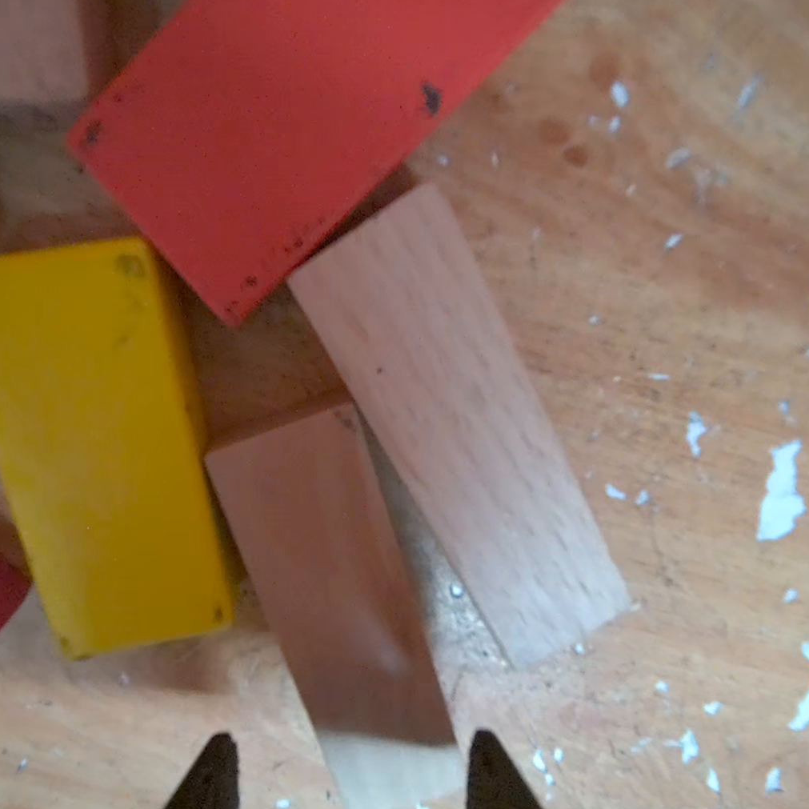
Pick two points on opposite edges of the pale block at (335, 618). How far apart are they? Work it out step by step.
Actual size ≈ 2.5 cm
Edges: (277, 640), (416, 588)
Size in the image = √((416 - 277)² + (640 - 588)²) = 148 px
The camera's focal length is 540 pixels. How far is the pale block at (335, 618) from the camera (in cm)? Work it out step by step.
Distance = focal length · actual size / size in the image = 540 · 2.5 / 148 = 9.1 cm
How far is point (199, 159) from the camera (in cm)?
7.0
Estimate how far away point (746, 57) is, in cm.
8.4
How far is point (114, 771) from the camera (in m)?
0.110
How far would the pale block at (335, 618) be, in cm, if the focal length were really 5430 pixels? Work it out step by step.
Distance = focal length · actual size / size in the image = 5430 · 2.5 / 148 = 91.7 cm
